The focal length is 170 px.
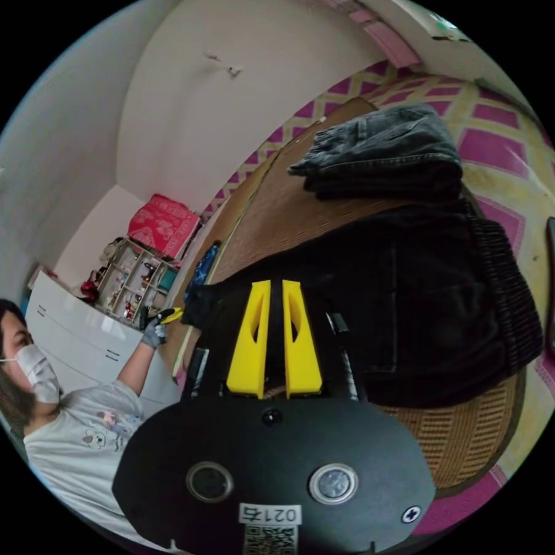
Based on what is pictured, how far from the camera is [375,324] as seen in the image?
0.22m

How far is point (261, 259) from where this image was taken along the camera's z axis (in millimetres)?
589

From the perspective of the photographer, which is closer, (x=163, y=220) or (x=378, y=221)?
(x=378, y=221)

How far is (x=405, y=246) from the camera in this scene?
0.23 metres

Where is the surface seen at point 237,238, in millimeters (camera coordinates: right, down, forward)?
(-236, -232, 1015)

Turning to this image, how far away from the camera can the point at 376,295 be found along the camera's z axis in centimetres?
24.1

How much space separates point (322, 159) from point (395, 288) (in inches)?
14.26

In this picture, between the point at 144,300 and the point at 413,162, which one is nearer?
the point at 413,162

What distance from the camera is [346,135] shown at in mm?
394

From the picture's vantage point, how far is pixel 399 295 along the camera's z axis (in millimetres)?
210

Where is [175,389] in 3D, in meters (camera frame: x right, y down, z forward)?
(-1.700, 1.825, 2.243)

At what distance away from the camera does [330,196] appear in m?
0.49

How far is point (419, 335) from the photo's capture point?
16.3cm

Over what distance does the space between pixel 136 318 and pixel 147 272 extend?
88.1 centimetres

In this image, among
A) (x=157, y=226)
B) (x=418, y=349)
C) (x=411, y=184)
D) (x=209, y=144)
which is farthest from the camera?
(x=157, y=226)

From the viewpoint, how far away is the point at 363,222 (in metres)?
0.28

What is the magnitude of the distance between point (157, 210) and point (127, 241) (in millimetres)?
844

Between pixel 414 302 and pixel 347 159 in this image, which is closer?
pixel 414 302

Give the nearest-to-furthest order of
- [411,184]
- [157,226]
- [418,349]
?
[418,349] < [411,184] < [157,226]

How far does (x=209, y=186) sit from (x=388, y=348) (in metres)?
3.06

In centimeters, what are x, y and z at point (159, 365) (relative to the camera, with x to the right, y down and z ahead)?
(-184.4, 134.3, 214.7)

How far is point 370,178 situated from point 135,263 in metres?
3.69

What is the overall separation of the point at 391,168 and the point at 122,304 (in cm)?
384.5
